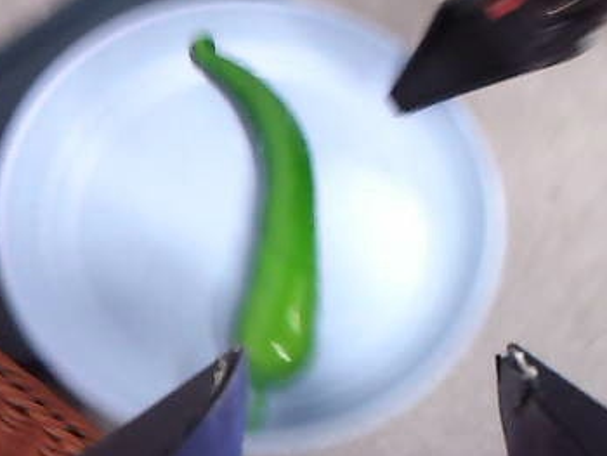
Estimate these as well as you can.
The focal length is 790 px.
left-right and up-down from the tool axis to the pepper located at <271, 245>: Left by 0.05 m, down by 0.06 m.
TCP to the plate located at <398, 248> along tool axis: 0.28 m.
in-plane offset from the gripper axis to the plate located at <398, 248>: Right by 0.01 m, down by 0.09 m.
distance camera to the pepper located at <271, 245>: 0.34 m.
